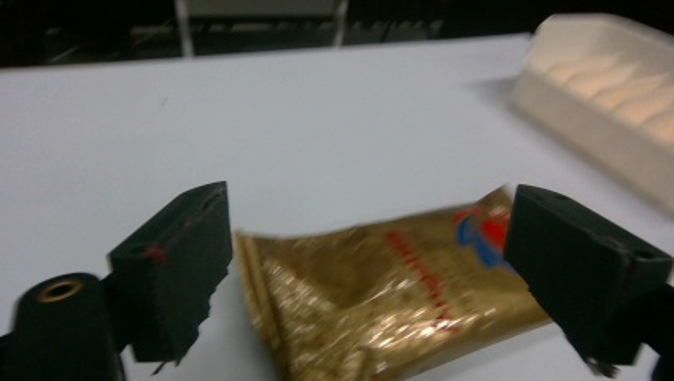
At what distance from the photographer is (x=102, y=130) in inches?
10.55

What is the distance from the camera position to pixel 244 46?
188.1 centimetres

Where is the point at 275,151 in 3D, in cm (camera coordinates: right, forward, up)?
(-5.0, 28.1, 3.2)

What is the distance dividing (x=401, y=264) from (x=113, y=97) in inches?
11.26

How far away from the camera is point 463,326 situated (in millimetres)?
168

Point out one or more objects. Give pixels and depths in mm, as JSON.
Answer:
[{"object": "cream ridged tray", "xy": [604, 96], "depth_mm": 319}, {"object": "gold foil snack packet", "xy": [382, 299], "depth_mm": 166}, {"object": "white table", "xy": [239, 126], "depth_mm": 298}]

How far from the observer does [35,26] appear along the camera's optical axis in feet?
4.58

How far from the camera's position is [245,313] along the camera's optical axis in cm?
18.1

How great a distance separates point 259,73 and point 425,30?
8.177ft

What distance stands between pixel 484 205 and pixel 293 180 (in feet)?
0.45

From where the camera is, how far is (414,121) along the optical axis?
0.35m

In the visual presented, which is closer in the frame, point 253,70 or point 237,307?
point 237,307

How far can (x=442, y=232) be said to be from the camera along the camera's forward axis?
206 millimetres

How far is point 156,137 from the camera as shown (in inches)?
10.68

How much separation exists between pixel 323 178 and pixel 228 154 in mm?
77

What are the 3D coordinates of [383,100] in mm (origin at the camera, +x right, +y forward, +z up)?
(50, 370, 97)

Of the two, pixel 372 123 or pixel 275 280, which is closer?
pixel 275 280

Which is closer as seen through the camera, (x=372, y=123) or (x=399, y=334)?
(x=399, y=334)
